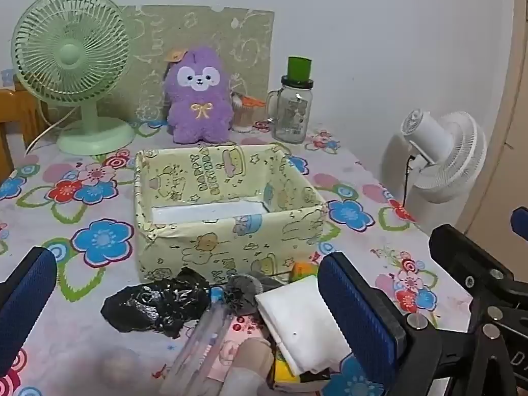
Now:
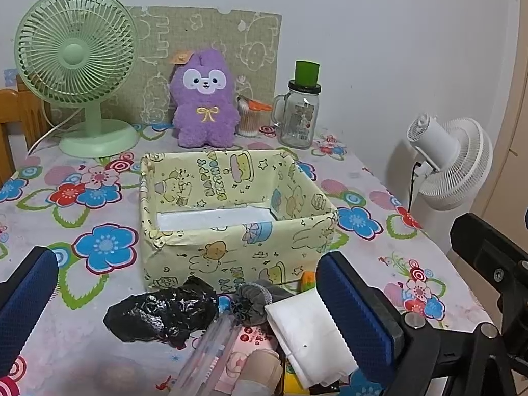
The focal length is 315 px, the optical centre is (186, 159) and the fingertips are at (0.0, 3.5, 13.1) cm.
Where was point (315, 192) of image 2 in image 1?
[305, 186]
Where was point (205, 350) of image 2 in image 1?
[199, 339]
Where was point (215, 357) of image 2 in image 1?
[208, 345]
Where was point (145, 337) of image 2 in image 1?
[141, 327]
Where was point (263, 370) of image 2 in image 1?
[255, 358]
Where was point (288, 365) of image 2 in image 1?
[278, 353]
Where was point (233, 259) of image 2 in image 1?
[225, 250]
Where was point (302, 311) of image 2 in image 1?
[292, 301]
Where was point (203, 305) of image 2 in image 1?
[196, 295]
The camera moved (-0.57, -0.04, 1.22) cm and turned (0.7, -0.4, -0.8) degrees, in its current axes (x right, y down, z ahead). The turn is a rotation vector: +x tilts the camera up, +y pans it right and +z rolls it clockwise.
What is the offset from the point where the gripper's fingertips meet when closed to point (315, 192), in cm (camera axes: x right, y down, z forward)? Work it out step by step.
Match in image 1: (305, 186)
Lens distortion: small
Corrected for the turn = (305, 186) rotated by (-0.7, 0.4, 0.8) degrees = (307, 192)
Parallax in x = 307 - 315 = -8 px, too small to triangulate
Depth: about 32.9 cm
Right of the camera: about 14.5 cm
Down from the camera: about 3.7 cm
From the fingertips = (right, down, depth) - fingertips = (14.5, 3.7, 32.9) - (0.0, 3.5, 13.1) = (14.5, 0.2, 19.8) cm
Between the fingers? no
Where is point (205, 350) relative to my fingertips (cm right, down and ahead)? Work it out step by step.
Match in image 1: (199, 339)
Lens distortion: too large to triangulate
Depth: about 22.5 cm
Right of the camera: about 1.6 cm
Down from the camera: about 15.7 cm
From the fingertips = (right, down, depth) - fingertips = (1.6, 15.7, 22.5) - (0.0, 3.5, 13.1) = (1.6, 12.2, 9.4) cm
Between the fingers? no
